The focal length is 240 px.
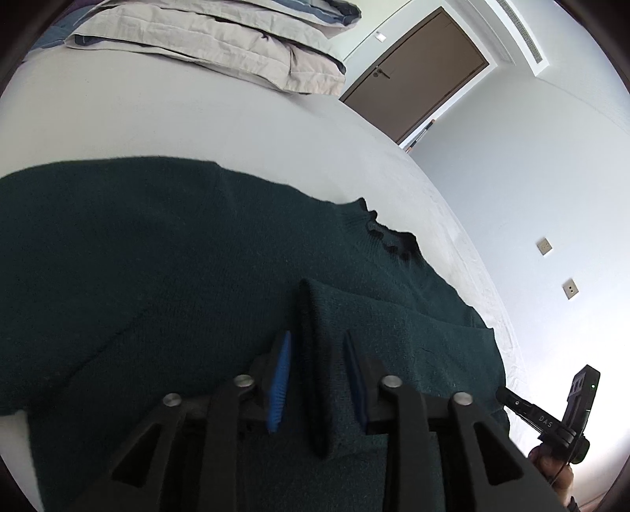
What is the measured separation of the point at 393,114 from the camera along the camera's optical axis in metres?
2.257

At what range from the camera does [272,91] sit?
0.399 meters

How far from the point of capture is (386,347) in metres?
0.148

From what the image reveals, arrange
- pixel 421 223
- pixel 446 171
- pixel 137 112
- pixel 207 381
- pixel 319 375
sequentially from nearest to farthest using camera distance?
pixel 207 381 → pixel 319 375 → pixel 137 112 → pixel 421 223 → pixel 446 171

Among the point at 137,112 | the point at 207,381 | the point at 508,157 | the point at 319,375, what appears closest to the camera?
the point at 207,381

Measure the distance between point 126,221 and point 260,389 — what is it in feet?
0.322

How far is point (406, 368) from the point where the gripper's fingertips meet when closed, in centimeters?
7.4

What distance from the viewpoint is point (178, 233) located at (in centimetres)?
10.6

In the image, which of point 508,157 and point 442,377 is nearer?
point 442,377

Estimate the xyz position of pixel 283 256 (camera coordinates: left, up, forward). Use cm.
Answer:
(2.0, 1.0, 14.9)

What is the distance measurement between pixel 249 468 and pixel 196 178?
6.24 inches

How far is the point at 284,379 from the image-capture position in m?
0.090

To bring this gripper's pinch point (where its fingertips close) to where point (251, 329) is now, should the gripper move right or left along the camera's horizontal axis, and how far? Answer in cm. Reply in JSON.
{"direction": "left", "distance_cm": 3.0}

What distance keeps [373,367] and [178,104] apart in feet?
0.989

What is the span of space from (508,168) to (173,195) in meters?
2.220

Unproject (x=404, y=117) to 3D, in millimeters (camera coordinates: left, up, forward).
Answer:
(-1037, 1820, 2279)

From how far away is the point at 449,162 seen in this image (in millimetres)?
1939

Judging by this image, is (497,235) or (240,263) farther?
(497,235)

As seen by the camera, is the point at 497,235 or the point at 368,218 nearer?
the point at 368,218

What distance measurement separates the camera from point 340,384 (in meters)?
0.113

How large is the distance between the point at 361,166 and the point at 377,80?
2.509 metres

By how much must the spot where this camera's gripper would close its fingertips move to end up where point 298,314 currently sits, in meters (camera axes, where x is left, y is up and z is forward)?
(0.009, 0.012, 0.002)

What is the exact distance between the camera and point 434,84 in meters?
1.902

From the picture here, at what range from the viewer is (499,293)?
125.2cm

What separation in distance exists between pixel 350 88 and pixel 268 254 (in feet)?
9.097

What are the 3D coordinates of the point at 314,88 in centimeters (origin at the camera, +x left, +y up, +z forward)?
(0.2, 39.1, 40.6)

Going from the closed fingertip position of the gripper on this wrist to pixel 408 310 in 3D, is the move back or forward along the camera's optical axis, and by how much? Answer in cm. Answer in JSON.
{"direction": "forward", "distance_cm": 7.0}
